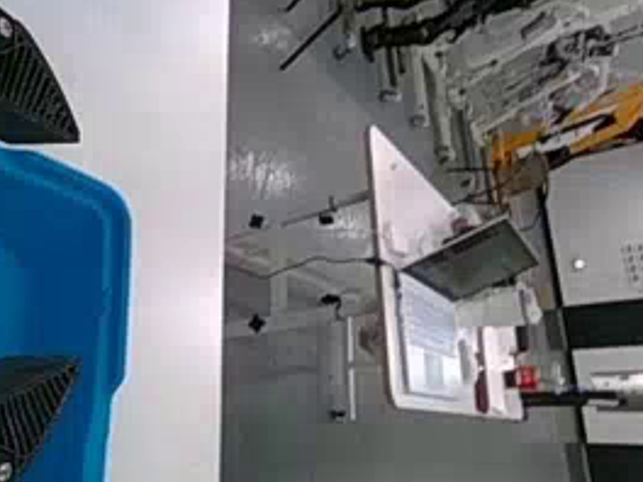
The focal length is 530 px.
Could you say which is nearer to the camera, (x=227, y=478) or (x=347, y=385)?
(x=227, y=478)

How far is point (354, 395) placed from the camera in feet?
7.34

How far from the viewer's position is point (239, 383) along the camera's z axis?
170.9 cm

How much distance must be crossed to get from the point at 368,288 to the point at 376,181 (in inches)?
67.12

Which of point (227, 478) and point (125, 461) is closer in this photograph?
point (125, 461)

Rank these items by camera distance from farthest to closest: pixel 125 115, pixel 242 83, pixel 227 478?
1. pixel 242 83
2. pixel 227 478
3. pixel 125 115

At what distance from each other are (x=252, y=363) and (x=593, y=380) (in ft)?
28.43

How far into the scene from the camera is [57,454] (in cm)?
28.0

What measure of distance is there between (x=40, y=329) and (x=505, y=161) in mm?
6500

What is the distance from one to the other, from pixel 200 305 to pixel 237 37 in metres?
1.88

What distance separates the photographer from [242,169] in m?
1.99

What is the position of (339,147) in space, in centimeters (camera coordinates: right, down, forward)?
(8.5, -49.2, 281.7)

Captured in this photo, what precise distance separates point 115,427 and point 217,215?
0.760 ft

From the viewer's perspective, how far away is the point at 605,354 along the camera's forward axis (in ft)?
29.50

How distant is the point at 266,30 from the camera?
7.724 ft

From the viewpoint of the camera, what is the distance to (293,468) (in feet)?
6.15

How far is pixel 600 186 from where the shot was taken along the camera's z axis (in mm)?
9206

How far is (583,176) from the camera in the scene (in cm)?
932.7

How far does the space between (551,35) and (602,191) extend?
5.29m

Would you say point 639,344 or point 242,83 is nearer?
point 242,83

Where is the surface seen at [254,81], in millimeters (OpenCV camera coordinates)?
(-283, -661, 2177)

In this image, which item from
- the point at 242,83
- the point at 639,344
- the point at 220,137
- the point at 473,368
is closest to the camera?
the point at 220,137

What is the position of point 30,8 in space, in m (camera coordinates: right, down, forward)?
(-0.220, -0.176, 0.375)
